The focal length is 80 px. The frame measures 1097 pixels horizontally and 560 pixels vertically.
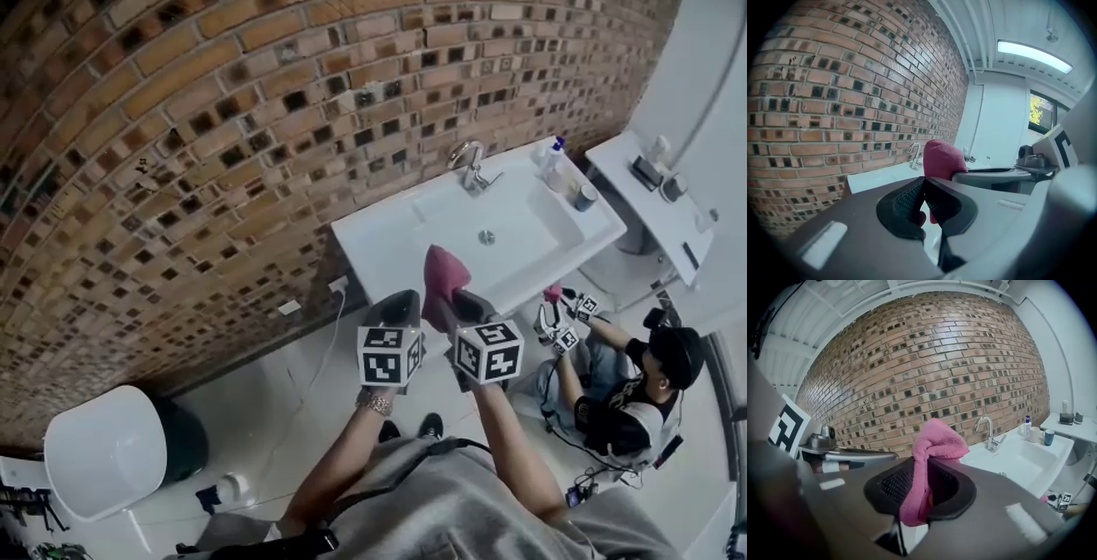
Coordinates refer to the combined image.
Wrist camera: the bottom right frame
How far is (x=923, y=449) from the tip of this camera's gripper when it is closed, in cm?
1.5

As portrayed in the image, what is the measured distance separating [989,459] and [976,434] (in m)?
0.188

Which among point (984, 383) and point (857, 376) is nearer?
point (984, 383)

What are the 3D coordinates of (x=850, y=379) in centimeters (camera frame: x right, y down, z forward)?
(-61.1, -32.9, 53.3)

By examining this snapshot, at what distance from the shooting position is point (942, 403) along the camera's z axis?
51.5cm

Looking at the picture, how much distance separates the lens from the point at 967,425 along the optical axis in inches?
20.72

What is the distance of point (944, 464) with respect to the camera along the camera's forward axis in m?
0.080

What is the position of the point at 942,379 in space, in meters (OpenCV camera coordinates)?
(0.131, -0.251, 0.491)

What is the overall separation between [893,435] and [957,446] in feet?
1.781

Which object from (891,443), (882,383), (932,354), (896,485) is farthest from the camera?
(891,443)

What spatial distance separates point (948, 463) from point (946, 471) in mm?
17

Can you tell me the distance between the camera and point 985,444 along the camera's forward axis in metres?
0.507

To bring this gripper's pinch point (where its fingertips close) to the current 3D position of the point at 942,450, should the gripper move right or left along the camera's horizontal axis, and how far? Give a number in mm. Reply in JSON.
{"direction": "right", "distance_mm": 32}

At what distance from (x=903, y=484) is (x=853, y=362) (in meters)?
0.909

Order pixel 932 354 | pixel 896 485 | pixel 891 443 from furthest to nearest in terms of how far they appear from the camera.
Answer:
pixel 891 443
pixel 932 354
pixel 896 485

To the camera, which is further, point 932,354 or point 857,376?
point 857,376

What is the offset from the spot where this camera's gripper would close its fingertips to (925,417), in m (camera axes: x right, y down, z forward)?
(0.023, -0.056, 0.431)

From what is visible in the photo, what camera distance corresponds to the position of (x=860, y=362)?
0.504m

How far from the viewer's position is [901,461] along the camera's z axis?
3.47 inches

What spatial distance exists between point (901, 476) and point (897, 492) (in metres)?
0.019

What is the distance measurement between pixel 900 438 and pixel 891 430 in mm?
87

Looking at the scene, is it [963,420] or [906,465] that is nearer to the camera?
[906,465]

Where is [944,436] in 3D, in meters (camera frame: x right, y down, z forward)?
(0.030, 0.024, 0.108)

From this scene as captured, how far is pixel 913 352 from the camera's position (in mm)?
472

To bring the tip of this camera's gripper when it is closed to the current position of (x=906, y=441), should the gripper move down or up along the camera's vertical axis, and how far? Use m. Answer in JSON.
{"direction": "down", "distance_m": 0.113}

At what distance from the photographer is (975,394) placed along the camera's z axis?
487mm

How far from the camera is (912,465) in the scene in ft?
0.313
